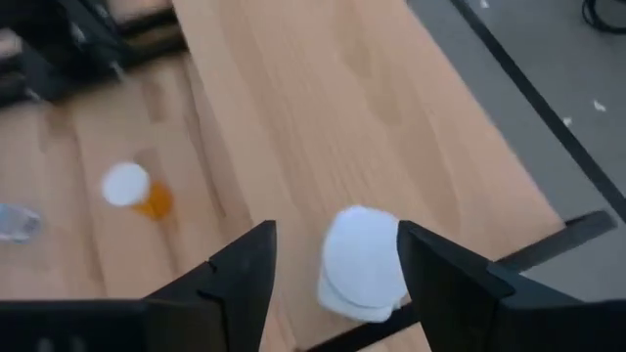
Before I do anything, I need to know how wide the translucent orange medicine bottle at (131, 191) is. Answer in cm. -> Approx. 3.8 centimetres
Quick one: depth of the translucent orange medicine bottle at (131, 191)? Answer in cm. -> Approx. 31.3 centimetres
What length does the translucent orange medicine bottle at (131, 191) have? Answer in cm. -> Approx. 7.6 centimetres
